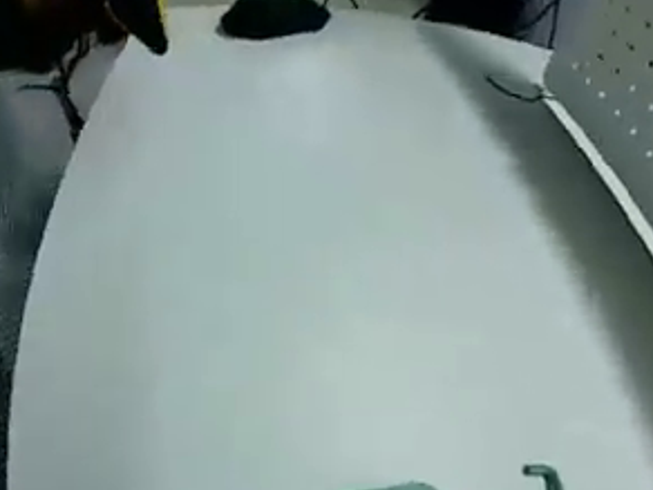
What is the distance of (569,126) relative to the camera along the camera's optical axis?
0.38 meters

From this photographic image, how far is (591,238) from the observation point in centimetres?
27.2

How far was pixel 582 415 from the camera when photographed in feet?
0.59

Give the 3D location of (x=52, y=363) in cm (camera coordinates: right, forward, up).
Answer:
(-11.7, 17.0, -4.0)

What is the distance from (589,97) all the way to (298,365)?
0.33 metres

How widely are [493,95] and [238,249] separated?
284 mm

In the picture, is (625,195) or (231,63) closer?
(625,195)

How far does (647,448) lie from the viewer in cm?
17.0

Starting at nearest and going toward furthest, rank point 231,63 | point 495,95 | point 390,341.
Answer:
point 390,341, point 231,63, point 495,95

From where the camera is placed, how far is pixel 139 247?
0.22 meters

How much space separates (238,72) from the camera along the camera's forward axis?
34.9 centimetres

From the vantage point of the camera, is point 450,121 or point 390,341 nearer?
point 390,341

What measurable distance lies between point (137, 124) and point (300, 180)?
12.4 centimetres

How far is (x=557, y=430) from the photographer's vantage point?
17.4 centimetres

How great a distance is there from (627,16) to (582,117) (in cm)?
10.2

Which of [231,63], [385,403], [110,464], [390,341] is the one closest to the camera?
[110,464]

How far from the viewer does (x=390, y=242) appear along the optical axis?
23.9 cm

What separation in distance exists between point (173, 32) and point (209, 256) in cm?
29.3

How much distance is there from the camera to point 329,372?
0.18 metres

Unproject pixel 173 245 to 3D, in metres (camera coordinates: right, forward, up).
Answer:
(-0.074, 0.220, 0.003)

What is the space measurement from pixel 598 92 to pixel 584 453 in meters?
0.30

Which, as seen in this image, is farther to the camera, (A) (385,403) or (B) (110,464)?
(A) (385,403)

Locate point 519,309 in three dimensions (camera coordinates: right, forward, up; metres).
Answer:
(0.096, 0.219, -0.031)
